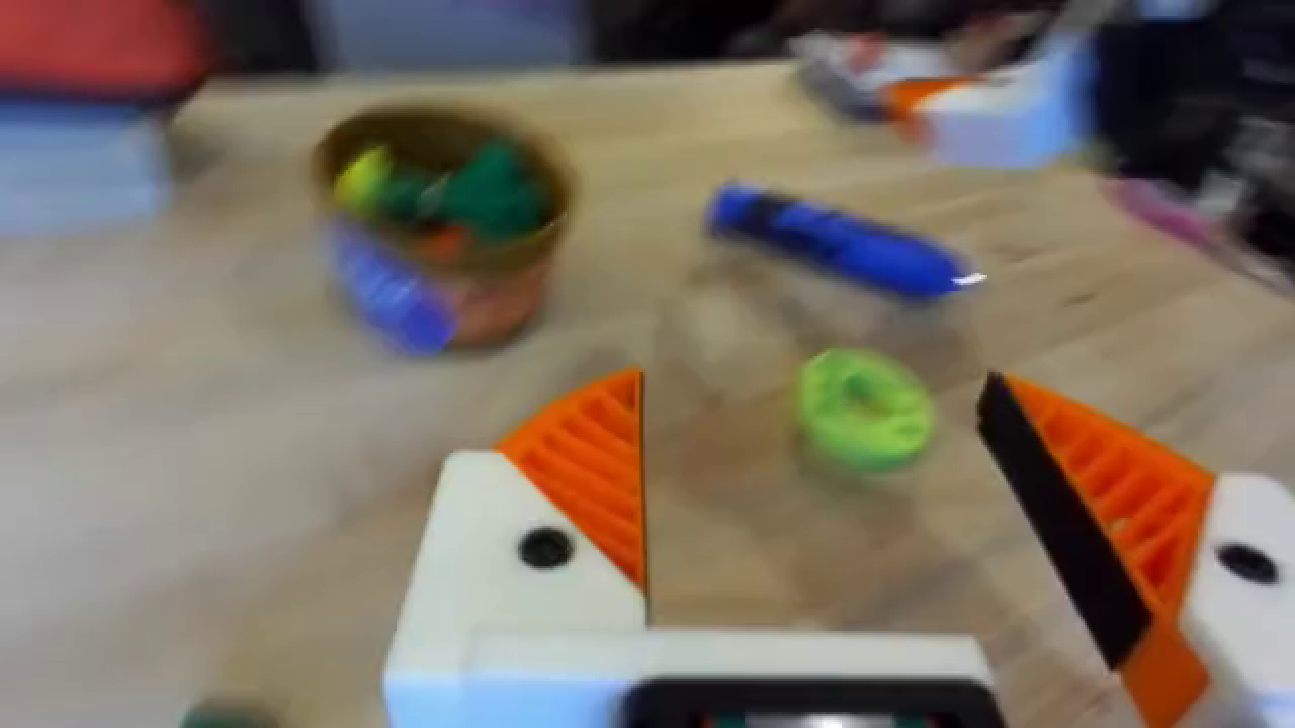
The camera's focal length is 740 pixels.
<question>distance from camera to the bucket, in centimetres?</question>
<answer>It's 39.8 cm away.</answer>
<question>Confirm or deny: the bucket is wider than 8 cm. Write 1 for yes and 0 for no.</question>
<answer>1</answer>
